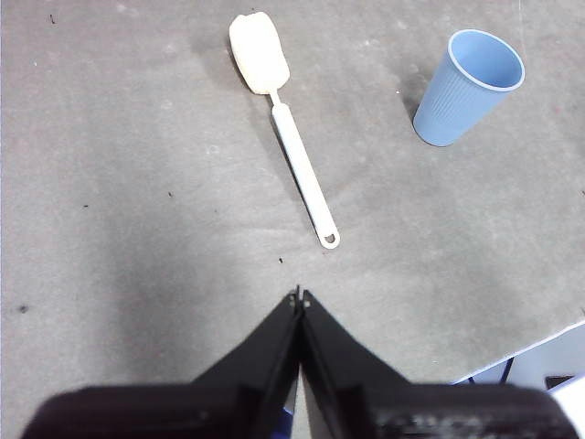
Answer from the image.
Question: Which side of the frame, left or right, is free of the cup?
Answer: left

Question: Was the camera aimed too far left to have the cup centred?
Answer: yes

